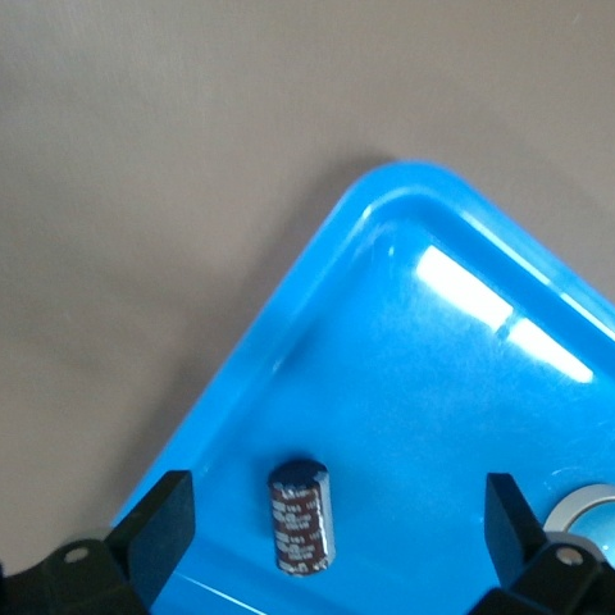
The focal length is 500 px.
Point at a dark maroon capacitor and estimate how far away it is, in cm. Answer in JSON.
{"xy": [299, 483], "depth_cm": 22.9}
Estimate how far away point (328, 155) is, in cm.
22.6
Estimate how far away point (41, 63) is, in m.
0.200
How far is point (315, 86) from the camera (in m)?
0.219
